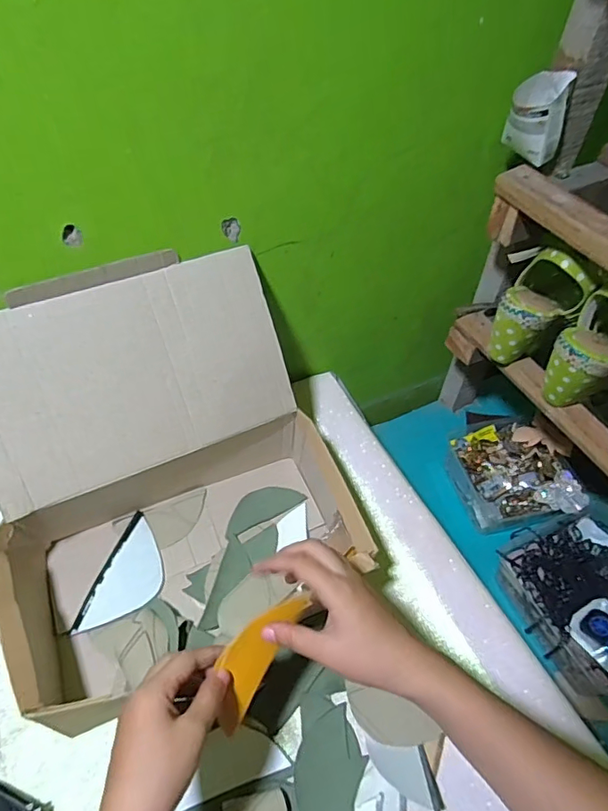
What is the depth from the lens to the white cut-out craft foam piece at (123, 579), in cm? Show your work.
Edge pixels: (142, 513), (72, 632)
True size across the view ≈ 15.2 cm
Size in pixels = √((142 − 72)² + (632 − 513)²) = 138 px
Focal length ≈ 510 px
Depth = focal length × true size ÷ size in pixels = 510 × 15.2 ÷ 138 = 56.2 cm
